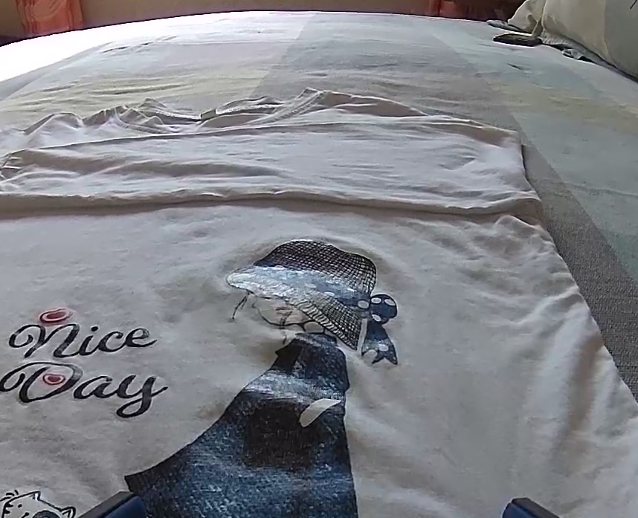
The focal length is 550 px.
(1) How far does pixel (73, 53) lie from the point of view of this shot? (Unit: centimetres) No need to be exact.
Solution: 92 centimetres
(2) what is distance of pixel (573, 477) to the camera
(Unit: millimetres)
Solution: 148 millimetres
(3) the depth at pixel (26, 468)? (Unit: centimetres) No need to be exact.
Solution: 15 centimetres
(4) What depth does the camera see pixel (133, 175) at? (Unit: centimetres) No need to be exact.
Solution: 35 centimetres
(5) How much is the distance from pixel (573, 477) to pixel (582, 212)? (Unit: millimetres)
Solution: 206 millimetres
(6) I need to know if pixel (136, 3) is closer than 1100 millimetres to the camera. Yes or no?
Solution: No
